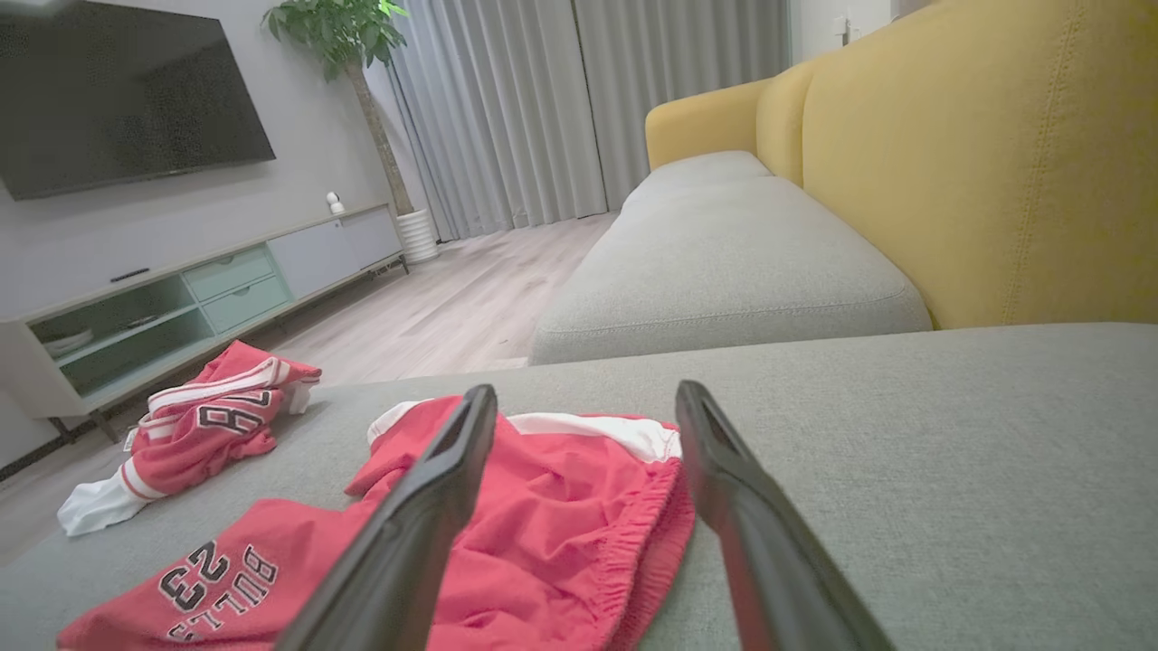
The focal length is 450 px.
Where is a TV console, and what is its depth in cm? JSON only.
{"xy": [181, 299], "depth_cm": 188.2}
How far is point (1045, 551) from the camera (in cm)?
18.9
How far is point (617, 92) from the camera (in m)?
3.412
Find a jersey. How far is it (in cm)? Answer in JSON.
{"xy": [198, 425], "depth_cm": 40.6}
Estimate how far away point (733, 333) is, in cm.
60.4
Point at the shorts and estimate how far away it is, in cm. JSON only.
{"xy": [544, 533], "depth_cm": 22.5}
